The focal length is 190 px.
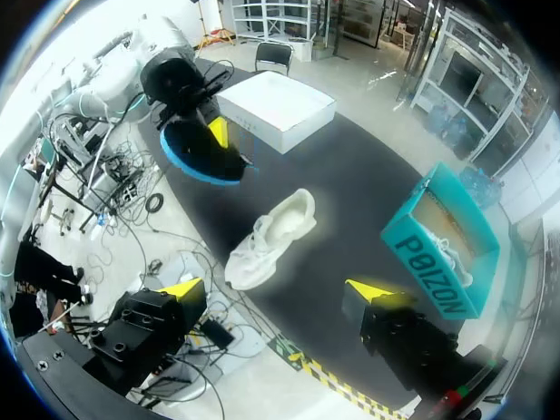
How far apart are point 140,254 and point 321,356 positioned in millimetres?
1524

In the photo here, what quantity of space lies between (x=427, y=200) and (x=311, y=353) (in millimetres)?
611

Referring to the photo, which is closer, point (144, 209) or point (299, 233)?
point (299, 233)

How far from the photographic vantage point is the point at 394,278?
1.459 ft

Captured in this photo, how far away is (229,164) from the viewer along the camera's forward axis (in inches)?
8.40

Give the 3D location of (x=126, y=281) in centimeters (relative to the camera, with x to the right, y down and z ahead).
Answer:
(-127.9, 59.3, 113.6)

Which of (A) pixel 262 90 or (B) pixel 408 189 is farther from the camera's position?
(A) pixel 262 90

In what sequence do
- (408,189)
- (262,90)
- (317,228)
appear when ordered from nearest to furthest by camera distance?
(317,228)
(408,189)
(262,90)

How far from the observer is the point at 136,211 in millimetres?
1400

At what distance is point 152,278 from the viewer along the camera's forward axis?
3.216 ft

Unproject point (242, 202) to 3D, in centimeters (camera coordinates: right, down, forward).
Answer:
(-10.8, -2.1, 55.0)

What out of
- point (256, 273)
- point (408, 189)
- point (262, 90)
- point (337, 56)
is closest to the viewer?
point (256, 273)

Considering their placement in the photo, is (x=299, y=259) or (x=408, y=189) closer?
(x=299, y=259)

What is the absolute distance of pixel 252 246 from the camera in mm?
407

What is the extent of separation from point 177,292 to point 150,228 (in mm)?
1629

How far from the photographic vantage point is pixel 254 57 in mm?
2653

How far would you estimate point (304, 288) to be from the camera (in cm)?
44.9

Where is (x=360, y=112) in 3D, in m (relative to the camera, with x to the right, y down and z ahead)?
(0.958, -1.164, 1.919)

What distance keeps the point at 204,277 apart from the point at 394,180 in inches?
44.88

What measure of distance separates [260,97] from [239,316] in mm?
1121

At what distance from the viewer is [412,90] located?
2.06 meters

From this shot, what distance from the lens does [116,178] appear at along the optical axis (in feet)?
4.62

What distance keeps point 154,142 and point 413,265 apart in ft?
3.50
